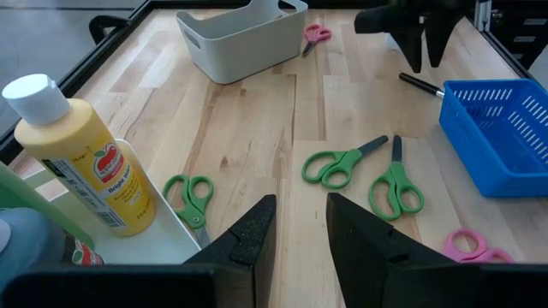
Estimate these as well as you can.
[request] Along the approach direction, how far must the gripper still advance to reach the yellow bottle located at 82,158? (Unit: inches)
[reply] 3.3 inches ahead.
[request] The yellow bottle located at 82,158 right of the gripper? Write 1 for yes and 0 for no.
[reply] 0
